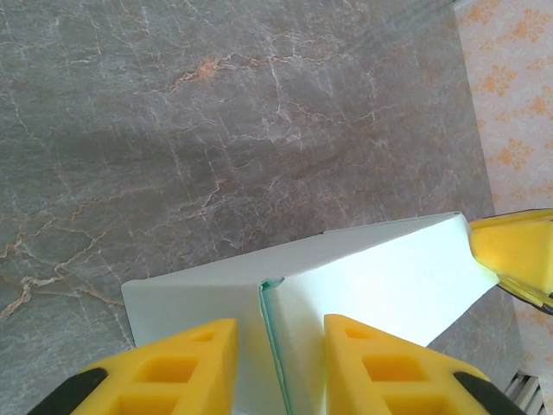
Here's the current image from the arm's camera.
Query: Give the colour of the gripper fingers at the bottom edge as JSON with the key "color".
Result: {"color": "yellow"}
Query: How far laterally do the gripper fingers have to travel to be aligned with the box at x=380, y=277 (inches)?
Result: 1.4 in right
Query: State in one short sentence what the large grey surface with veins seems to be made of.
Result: It seems to be made of marble or a stone-look material.
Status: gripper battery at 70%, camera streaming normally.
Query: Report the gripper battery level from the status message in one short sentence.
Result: The gripper battery is at 70%.
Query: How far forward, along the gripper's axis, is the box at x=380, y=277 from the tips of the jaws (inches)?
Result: 1.1 in
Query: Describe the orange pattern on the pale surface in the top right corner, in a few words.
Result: Scattered floral-like blotches
